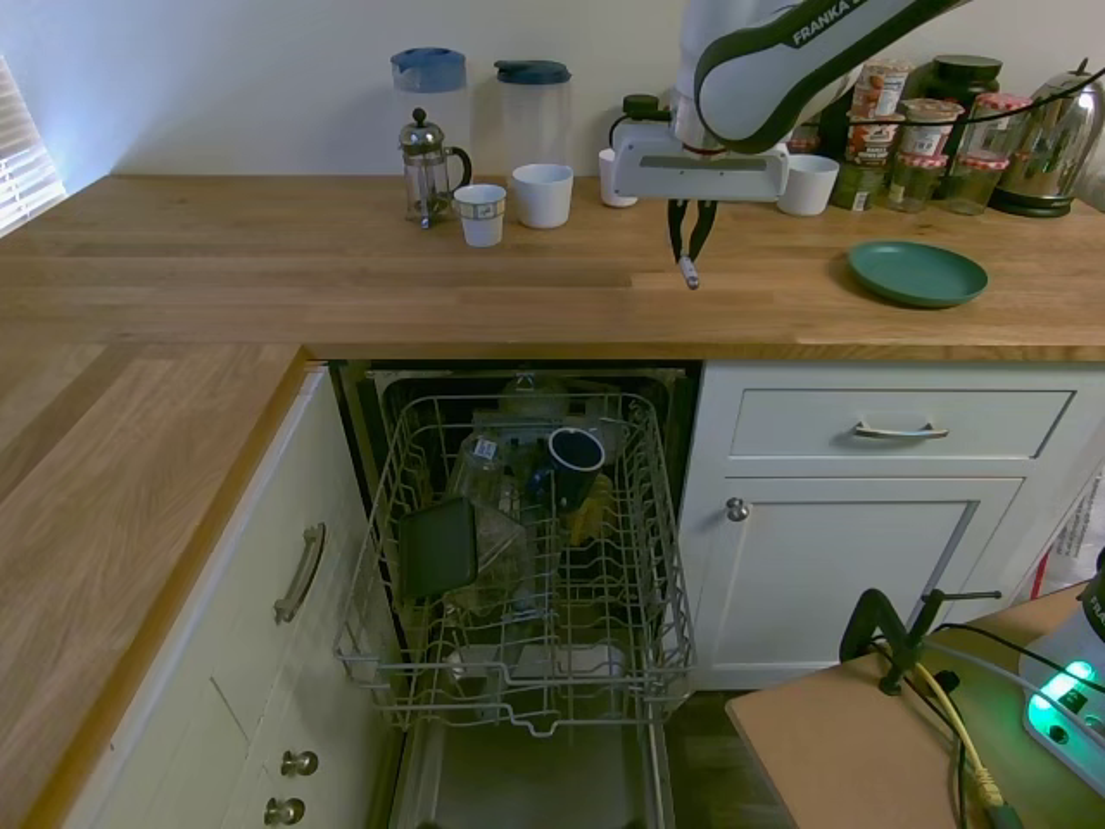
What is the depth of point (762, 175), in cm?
76.9
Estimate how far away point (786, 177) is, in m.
0.765
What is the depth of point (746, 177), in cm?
77.1
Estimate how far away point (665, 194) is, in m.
0.792
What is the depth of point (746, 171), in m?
0.766
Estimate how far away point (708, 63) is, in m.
0.576
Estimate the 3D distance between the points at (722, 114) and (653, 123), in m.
0.177
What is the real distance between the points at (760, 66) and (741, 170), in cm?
22.5
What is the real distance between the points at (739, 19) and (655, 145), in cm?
15.2
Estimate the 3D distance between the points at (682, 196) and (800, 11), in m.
0.287
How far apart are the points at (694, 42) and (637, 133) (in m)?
0.113
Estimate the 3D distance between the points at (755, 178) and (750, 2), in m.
0.195
